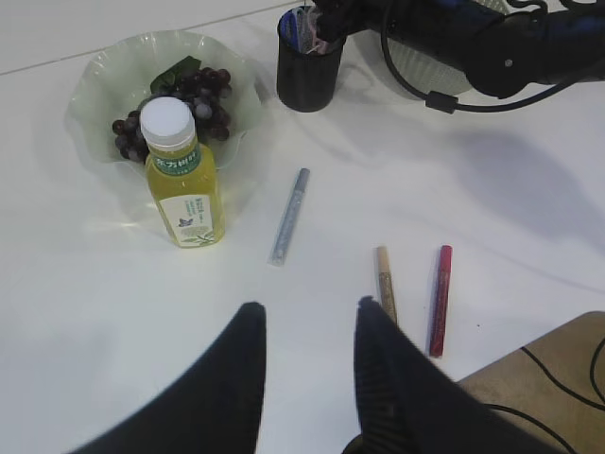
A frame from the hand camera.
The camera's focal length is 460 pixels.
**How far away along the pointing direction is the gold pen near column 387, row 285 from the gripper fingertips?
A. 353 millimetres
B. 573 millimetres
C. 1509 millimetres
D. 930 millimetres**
A

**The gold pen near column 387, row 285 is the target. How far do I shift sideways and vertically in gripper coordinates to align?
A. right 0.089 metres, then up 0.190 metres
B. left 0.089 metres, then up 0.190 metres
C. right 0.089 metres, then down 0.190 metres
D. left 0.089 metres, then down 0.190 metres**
C

